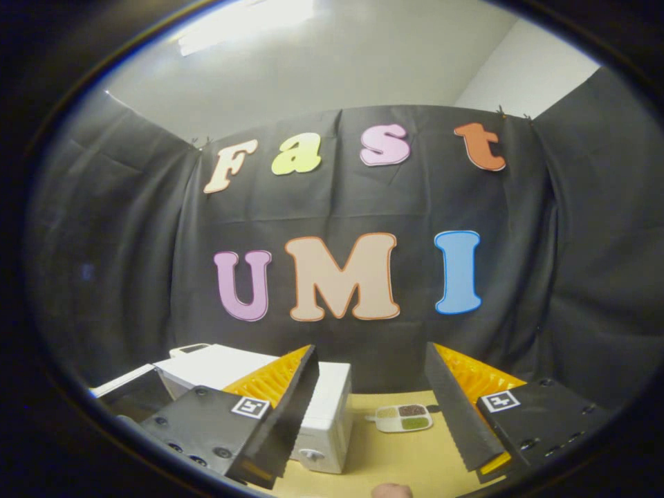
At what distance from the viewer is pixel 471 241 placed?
1.944 feet

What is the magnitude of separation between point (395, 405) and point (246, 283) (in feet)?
2.25

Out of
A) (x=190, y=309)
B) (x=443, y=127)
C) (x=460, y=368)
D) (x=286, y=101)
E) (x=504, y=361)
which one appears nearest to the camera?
(x=460, y=368)

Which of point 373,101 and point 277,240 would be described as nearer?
point 277,240

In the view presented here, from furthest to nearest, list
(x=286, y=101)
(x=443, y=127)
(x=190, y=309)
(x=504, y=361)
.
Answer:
(x=286, y=101) > (x=190, y=309) > (x=443, y=127) > (x=504, y=361)

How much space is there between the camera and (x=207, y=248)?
81.4 cm

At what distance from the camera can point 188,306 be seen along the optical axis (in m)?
0.80

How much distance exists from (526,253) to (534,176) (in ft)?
1.13

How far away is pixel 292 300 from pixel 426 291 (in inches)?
17.10

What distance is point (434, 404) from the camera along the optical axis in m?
0.48

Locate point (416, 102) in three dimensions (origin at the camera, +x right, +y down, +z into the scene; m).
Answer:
(0.716, -1.592, 1.540)

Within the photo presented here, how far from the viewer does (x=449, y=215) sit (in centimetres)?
62.2

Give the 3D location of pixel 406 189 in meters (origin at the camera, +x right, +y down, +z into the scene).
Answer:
(0.238, -0.223, 0.673)

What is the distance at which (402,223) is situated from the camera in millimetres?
662

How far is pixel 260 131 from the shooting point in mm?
873

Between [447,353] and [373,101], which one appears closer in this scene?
[447,353]

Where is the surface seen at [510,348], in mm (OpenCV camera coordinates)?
(606, 400, 509)

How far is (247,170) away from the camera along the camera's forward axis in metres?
0.84

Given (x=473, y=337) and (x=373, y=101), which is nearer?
(x=473, y=337)

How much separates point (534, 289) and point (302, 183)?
92.2 centimetres

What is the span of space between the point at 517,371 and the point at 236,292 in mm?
1123

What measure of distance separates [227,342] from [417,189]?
0.96m

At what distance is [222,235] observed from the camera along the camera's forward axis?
0.81 m
